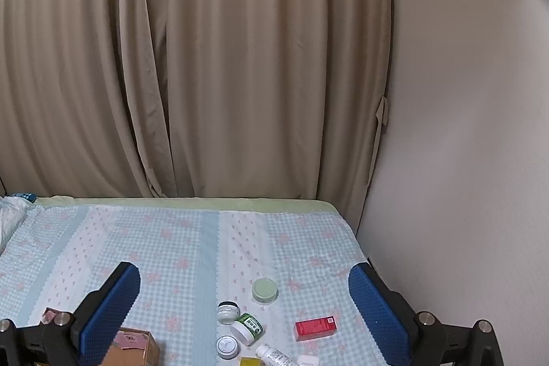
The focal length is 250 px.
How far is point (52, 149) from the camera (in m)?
0.934
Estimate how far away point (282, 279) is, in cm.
70.7
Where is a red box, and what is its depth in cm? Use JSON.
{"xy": [316, 328], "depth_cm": 52.5}
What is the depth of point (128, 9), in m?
0.623
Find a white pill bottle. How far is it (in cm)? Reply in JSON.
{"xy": [278, 360], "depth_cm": 46.8}
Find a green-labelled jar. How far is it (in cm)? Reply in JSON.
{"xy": [247, 328], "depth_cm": 51.4}
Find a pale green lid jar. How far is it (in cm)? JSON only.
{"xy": [265, 290], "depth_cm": 63.4}
